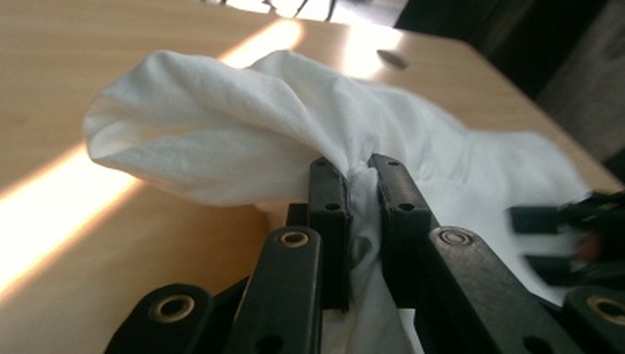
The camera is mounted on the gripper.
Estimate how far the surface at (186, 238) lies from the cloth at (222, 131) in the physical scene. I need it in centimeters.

10.4 cm

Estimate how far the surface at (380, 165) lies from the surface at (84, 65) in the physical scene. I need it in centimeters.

26.7 cm

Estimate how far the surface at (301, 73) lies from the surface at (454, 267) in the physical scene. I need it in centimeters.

10.2 cm

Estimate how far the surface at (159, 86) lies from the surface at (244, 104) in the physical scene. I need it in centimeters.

3.0 cm

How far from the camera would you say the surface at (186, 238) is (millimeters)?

203 mm

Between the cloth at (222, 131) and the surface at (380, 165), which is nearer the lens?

the surface at (380, 165)

